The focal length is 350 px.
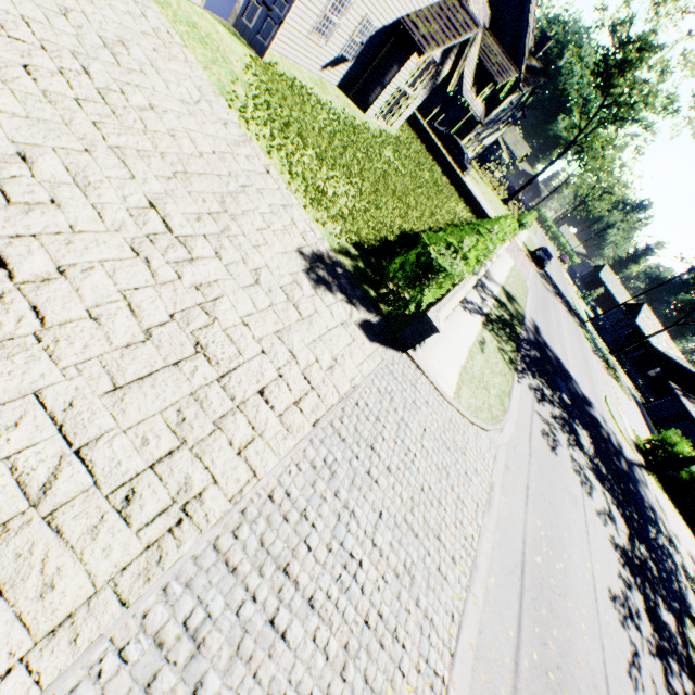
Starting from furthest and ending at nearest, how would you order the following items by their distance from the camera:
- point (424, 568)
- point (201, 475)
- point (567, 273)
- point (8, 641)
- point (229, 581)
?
point (567, 273) → point (424, 568) → point (201, 475) → point (229, 581) → point (8, 641)

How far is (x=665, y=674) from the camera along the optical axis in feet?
27.7

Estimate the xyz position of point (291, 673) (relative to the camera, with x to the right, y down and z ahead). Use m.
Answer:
(-0.49, 2.83, 3.02)

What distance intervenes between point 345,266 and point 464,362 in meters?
4.14

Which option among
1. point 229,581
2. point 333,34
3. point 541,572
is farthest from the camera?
point 333,34

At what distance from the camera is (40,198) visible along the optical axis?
11.9ft

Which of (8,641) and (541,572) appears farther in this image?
(541,572)

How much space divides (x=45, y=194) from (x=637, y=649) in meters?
13.9

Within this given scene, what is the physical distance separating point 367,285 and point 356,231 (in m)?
1.84

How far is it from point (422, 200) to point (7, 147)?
1428 cm

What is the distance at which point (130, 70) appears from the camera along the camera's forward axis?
5.74 metres

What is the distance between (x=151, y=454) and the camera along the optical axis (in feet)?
10.4

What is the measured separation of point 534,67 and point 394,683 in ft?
137

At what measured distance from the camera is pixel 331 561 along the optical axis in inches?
150

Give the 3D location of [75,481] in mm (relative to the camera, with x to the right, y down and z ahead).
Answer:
(-2119, 1045, 2707)

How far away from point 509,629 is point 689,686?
8826 mm

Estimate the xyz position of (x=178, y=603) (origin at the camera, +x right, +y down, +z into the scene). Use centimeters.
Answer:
(-134, 203, 276)

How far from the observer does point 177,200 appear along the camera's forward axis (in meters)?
4.99

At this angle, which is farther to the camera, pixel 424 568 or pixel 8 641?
pixel 424 568

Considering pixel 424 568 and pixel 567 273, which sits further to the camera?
pixel 567 273

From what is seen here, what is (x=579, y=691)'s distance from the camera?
5750 millimetres

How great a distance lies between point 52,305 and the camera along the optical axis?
3207 millimetres

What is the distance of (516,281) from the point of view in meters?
21.8
